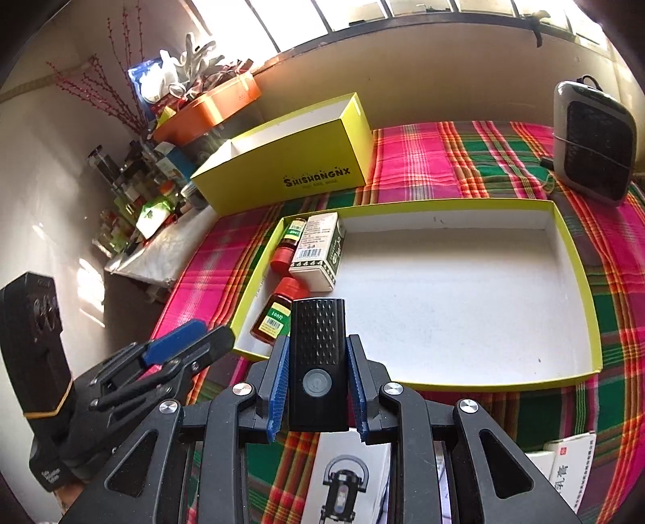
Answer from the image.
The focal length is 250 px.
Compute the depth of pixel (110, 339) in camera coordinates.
0.755 meters
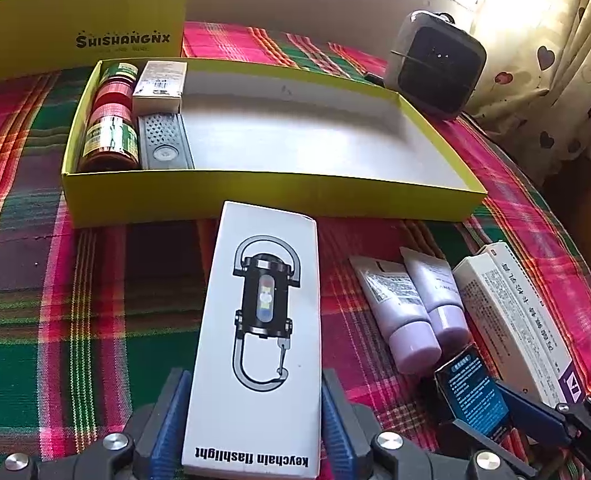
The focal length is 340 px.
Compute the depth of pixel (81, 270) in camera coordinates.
0.132 meters
